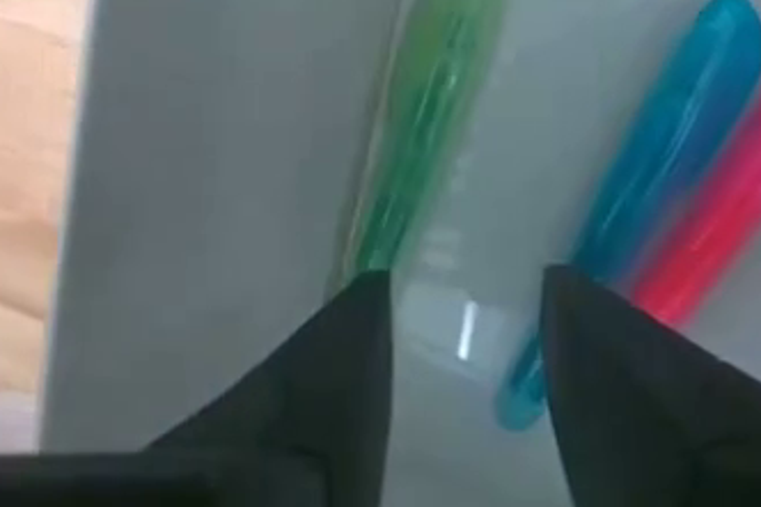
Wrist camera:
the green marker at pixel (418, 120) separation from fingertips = 5.4 centimeters
